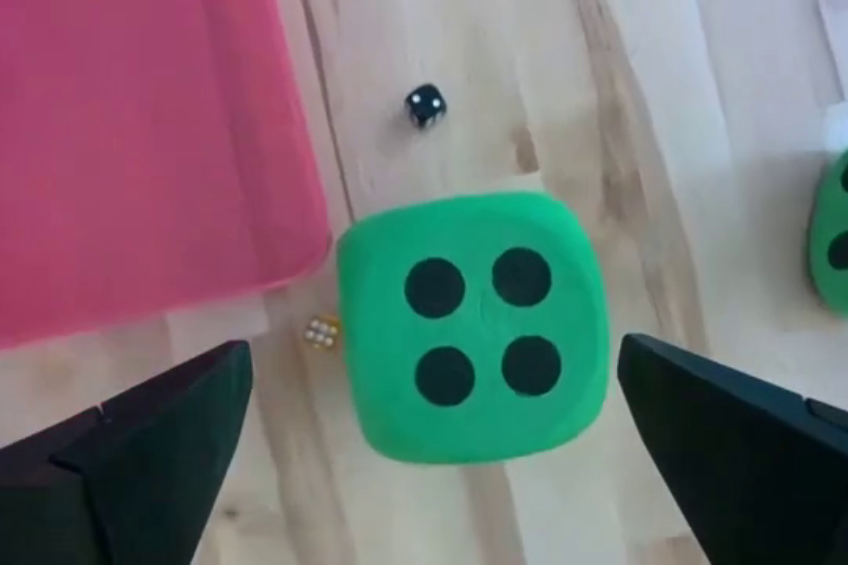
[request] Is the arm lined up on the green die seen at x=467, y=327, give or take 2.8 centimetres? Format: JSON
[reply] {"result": true}
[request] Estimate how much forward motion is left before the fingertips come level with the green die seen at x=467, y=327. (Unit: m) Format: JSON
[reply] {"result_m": 0.037}
